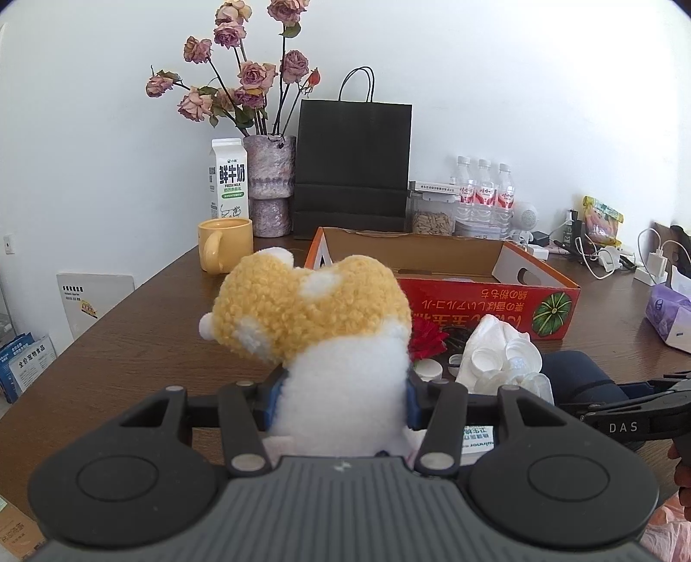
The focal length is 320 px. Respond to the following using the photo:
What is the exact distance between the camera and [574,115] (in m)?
0.697

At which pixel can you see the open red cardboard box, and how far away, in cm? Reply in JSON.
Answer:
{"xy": [483, 298], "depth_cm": 31.6}

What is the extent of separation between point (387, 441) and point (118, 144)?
106.6cm

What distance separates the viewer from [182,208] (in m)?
0.814

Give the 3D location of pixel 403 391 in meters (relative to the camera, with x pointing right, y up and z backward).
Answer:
(0.021, -0.037, -0.112)

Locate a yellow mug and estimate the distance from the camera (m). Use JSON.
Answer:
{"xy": [225, 250], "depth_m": 0.488}

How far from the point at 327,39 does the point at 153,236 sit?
747 millimetres

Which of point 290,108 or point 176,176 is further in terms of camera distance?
point 176,176

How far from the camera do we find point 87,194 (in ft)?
2.565

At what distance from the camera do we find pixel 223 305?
0.467 feet

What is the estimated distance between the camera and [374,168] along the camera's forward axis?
68.0cm

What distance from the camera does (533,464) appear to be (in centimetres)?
5.2

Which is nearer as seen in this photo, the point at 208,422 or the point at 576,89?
the point at 208,422

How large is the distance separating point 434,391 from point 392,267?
0.447m

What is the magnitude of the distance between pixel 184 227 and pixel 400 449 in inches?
35.63

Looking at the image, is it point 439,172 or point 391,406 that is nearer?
point 391,406

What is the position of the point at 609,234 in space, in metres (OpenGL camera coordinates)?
(0.878, 0.178, -0.789)

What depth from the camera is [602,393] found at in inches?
7.66

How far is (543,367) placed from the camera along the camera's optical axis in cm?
25.2
